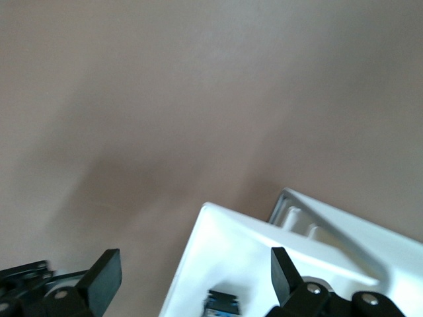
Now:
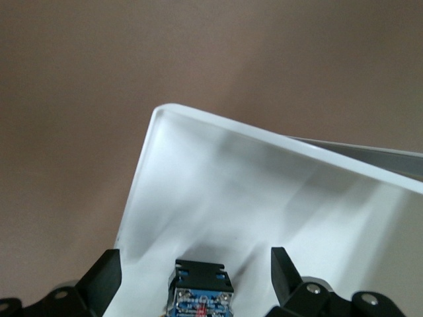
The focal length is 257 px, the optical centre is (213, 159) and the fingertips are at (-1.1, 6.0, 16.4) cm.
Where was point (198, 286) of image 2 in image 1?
[220, 309]
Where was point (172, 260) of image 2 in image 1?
[205, 291]
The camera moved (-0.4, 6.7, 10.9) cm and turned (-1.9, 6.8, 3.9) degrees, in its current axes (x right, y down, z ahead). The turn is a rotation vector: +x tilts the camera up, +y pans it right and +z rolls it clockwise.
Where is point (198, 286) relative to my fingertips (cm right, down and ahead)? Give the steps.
In image 1: (220, 309)
Lens distortion: small, but the parallax is too slight for a reliable depth
Estimated depth ≈ 14.1 cm
Right of the camera = (x - centre x) × depth / focal length = (198 - 213) × 14.1 / 257 = -0.8 cm
Down from the camera = (y - centre y) × depth / focal length = (286 - 159) × 14.1 / 257 = 7.0 cm
Offset = (right, down, depth) - fingertips = (-0.8, 7.0, 14.1) - (-1.1, 6.0, 16.4) = (0.3, 1.0, -2.3) cm
If I closed now, would that point be between the fingertips? yes
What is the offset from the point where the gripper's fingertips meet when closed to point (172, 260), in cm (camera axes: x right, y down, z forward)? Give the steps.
In image 1: (205, 291)
Lens distortion: small
With the camera's turn undone = (205, 291) rotated by (1.9, -6.8, -3.9) degrees = (183, 283)
Disparity in y = 283 - 260 = 23 px
Pixels from centre = 283 - 159 = 124 px
Depth = (focal length × move down - pixels from centre × move ahead) / disparity = (257 × 6.7 - 124 × 10.9) / 23 = (1721.9 - 1351.6) / 23 = 370.3 / 23 = 16.1 cm
Right of the camera = (x - centre x) × depth / focal length = (172 - 213) × 16.1 / 257 = -2.6 cm
Down from the camera = (y - centre y) × depth / focal length = (260 - 159) × 16.1 / 257 = 6.3 cm
Offset = (right, down, depth) - fingertips = (-2.6, 6.3, 16.1) - (-1.1, 6.0, 16.4) = (-1.5, 0.3, -0.3) cm
If I closed now, would that point be between the fingertips? yes
